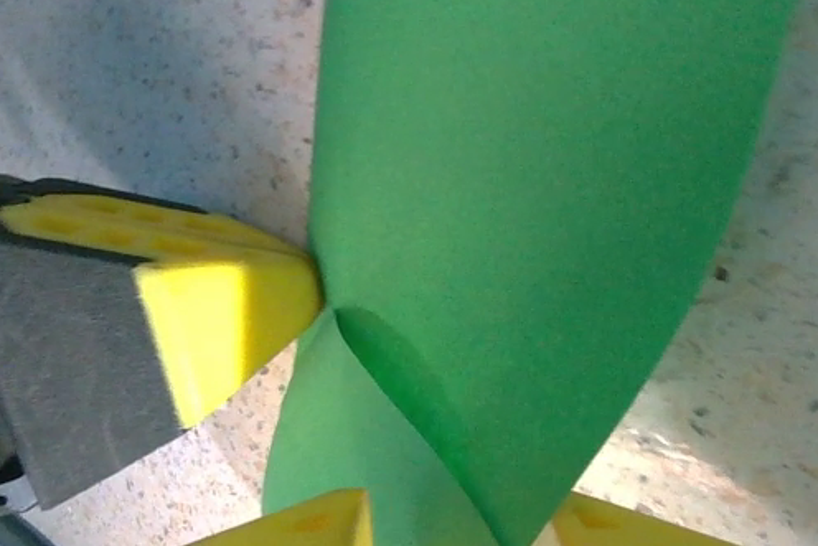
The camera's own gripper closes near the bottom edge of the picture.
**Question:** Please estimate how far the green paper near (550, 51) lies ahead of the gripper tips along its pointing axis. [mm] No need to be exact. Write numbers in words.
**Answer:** Thirty-four millimetres

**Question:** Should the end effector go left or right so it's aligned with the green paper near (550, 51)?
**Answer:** Right

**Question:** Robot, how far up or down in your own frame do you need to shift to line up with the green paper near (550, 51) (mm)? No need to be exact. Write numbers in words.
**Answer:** Up: sixty millimetres

